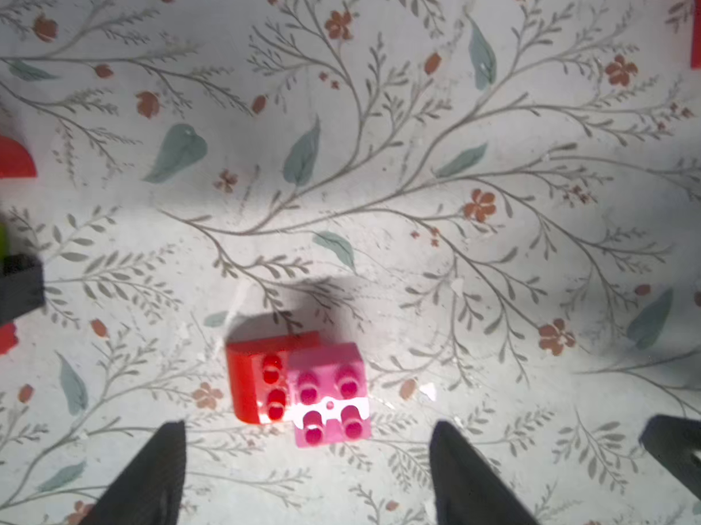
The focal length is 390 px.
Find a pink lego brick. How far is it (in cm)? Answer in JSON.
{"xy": [328, 386], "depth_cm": 15.5}
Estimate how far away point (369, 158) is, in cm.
18.7
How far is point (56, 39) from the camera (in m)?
0.18
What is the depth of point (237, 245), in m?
0.19
